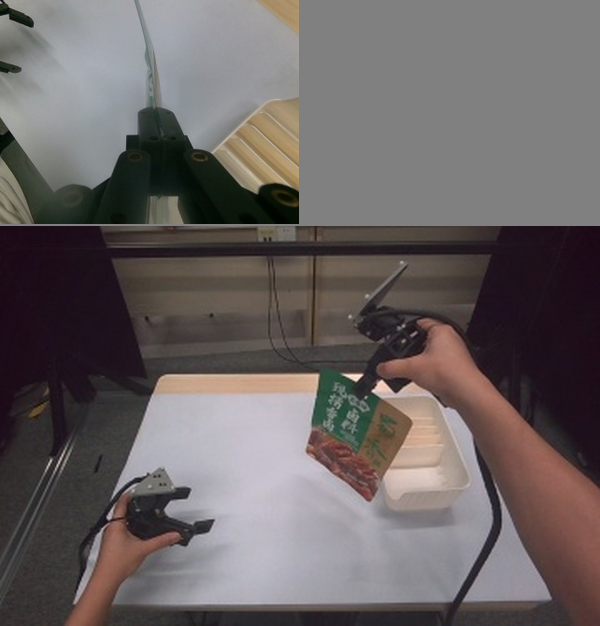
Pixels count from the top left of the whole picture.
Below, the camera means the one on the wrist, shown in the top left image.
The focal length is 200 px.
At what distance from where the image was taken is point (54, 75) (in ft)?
1.269

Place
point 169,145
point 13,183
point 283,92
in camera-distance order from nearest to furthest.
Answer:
point 169,145, point 283,92, point 13,183

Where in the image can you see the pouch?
(151,70)

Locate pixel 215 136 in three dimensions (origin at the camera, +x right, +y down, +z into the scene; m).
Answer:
(0.109, 0.041, 0.347)

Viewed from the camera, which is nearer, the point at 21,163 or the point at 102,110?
the point at 102,110

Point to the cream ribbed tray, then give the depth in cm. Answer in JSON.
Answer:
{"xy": [285, 140], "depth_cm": 29.6}

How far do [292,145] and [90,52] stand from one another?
36.3 centimetres

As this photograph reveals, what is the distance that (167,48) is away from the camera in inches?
14.50

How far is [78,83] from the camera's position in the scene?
1.246ft

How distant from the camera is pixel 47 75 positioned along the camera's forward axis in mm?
389

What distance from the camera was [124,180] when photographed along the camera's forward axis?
0.062m

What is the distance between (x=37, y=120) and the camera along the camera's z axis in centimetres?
38.3

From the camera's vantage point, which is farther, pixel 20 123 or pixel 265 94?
pixel 20 123

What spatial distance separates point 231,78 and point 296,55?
0.360ft

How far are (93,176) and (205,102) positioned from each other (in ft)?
0.782

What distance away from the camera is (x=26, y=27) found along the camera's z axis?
1.324ft

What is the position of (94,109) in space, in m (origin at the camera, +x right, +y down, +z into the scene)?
(-0.103, -0.004, 0.372)

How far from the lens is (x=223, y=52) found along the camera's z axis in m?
0.358

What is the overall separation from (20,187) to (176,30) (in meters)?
0.508
